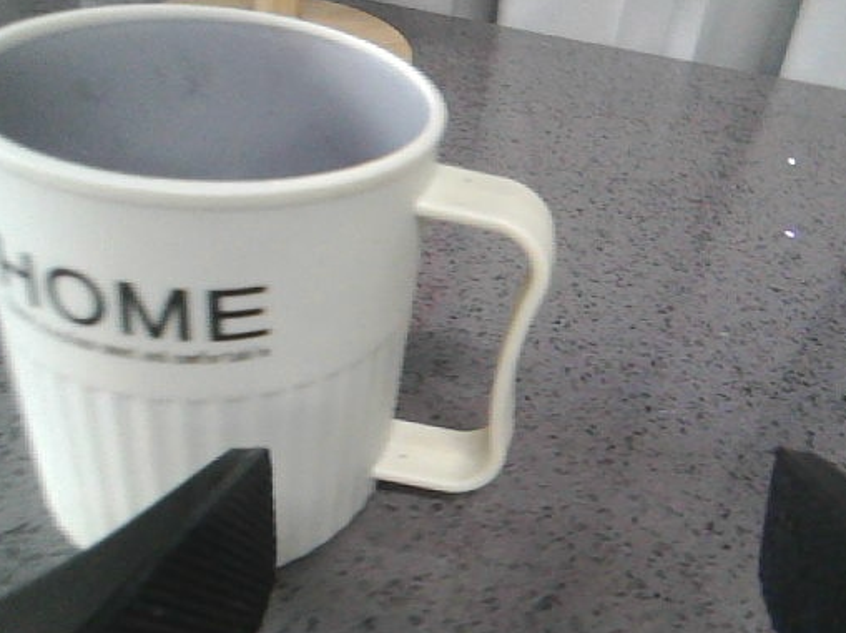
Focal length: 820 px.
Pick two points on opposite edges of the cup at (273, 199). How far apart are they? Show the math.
Physical size ≈ 9.7 cm
Edge pixels: (273, 15), (273, 462)
Apparent size = 462 - 15 = 447 px
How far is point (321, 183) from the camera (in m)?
0.126
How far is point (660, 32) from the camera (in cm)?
51.4
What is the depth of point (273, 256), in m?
0.129
